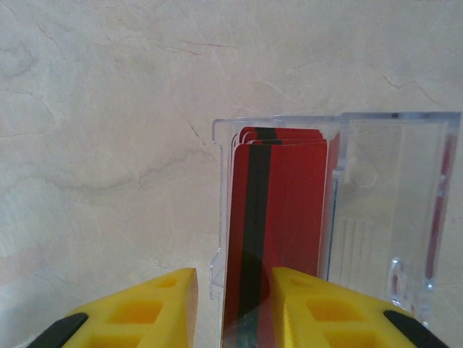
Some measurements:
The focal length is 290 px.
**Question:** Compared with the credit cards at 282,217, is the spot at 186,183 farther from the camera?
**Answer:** yep

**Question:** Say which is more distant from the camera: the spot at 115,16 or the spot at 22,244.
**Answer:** the spot at 22,244

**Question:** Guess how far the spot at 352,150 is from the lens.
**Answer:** 15.8 centimeters

